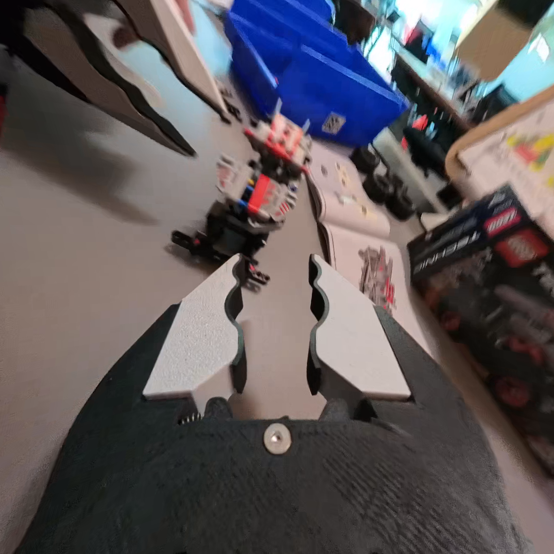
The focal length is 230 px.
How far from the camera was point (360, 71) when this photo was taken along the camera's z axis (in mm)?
502

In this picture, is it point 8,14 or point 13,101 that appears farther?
point 13,101

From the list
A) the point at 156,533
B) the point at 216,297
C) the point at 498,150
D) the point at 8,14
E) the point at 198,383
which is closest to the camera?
the point at 156,533

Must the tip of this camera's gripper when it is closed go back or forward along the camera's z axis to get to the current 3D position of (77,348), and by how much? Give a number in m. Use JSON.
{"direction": "back", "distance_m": 0.023}

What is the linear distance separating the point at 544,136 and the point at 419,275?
0.271 meters

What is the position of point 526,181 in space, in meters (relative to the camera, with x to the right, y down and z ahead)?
(0.359, -0.137, 0.335)

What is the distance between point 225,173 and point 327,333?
124 millimetres

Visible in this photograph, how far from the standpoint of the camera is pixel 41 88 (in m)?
0.202

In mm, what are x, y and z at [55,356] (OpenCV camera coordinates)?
(-119, 43, 124)

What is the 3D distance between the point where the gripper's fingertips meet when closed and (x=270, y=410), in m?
0.107

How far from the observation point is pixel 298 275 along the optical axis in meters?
0.236

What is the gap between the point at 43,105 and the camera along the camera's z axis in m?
0.195

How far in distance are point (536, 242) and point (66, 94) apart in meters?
0.469

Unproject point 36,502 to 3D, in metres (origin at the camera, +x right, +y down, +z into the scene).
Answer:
(-0.103, 0.096, 0.099)

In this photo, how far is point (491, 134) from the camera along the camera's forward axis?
0.370 metres

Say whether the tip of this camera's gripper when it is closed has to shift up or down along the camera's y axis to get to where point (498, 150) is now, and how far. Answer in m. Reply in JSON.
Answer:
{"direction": "up", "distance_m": 0.181}

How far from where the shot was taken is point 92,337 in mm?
135

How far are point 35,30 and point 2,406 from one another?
0.193 m

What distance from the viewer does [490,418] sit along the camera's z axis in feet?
0.869

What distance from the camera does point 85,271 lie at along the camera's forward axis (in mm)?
150

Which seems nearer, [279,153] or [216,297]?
[216,297]

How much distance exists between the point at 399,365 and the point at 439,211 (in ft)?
1.975

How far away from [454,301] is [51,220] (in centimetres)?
40.9

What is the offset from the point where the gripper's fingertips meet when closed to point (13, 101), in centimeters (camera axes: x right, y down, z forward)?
(-20.8, -12.4, 3.1)

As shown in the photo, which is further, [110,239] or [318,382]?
[110,239]

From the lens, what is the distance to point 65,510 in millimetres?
43

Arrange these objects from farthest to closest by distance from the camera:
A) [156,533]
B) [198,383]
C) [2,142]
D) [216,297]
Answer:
[2,142] → [216,297] → [198,383] → [156,533]
